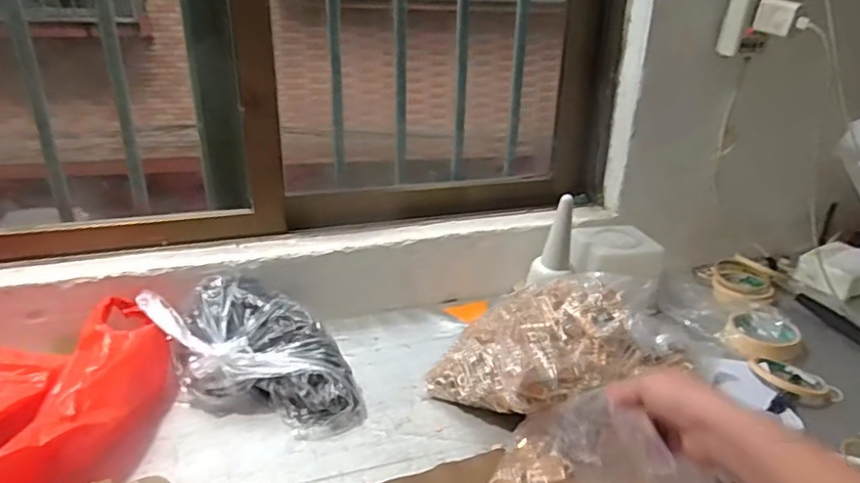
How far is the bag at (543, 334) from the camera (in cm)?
69.0
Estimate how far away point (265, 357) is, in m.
0.657
